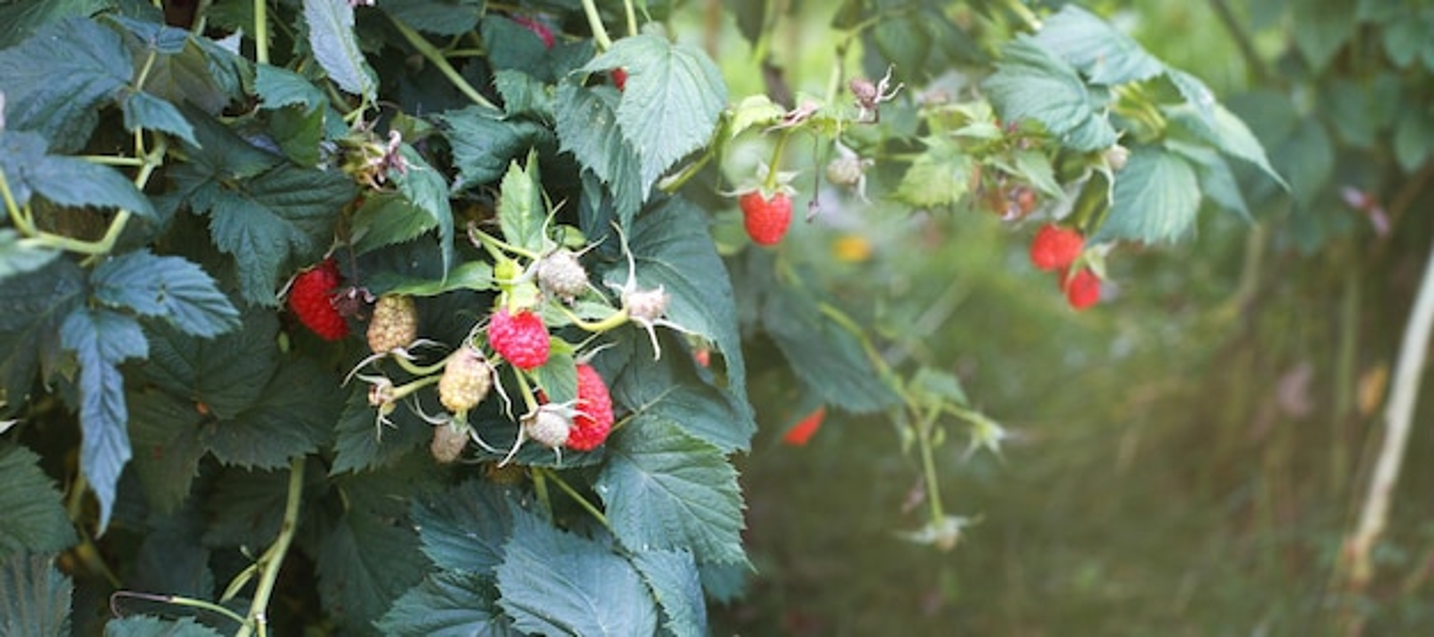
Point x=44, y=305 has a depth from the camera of 543 mm.
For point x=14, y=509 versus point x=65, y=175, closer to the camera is point x=65, y=175.
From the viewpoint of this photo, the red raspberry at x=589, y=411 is 595 mm away.
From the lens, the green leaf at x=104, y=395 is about 522 mm away.
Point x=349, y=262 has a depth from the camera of 609 mm.
